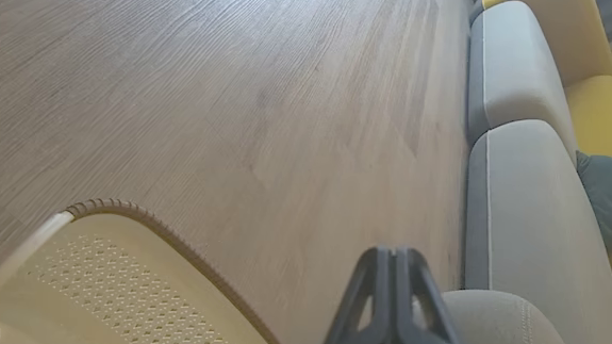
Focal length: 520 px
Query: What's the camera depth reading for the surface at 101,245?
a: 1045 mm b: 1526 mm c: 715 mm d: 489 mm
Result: d
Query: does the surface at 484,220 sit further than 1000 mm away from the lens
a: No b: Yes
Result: b
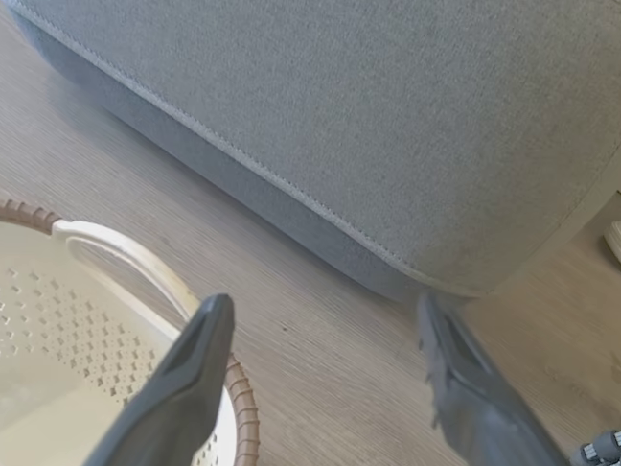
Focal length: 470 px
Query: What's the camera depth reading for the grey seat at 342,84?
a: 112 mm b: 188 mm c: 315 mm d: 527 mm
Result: c
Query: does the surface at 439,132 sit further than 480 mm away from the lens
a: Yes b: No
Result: b
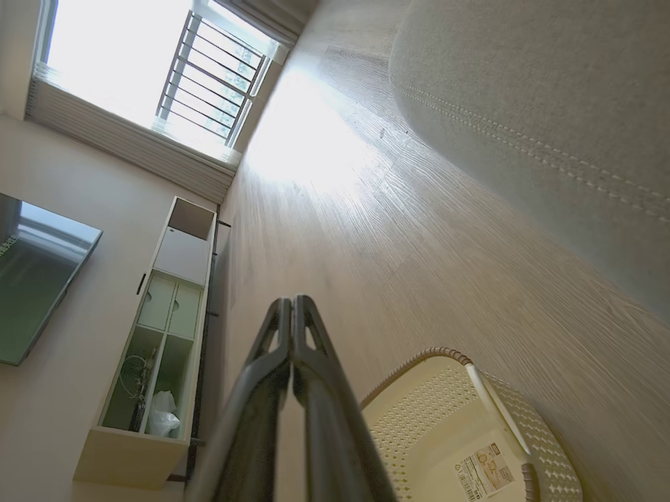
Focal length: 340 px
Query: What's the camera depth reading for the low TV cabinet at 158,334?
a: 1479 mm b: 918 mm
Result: a
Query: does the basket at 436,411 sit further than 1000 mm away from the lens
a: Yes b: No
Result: b
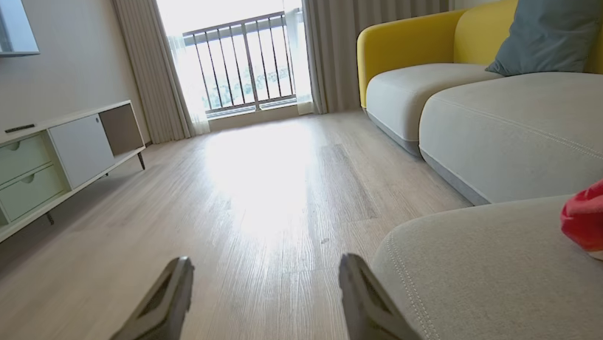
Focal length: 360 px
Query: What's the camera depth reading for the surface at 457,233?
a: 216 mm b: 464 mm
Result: b
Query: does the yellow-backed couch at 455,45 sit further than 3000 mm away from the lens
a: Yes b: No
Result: b
